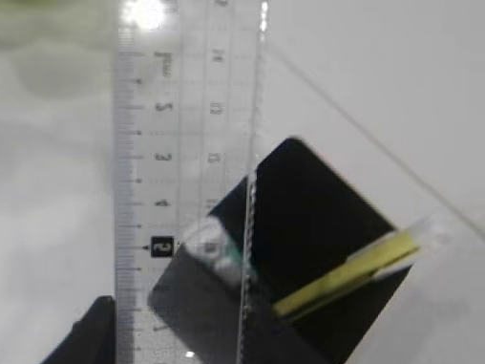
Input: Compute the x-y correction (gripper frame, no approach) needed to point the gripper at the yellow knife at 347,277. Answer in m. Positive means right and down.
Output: (+0.076, +0.038)
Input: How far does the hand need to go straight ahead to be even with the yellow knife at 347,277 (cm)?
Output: 7.4
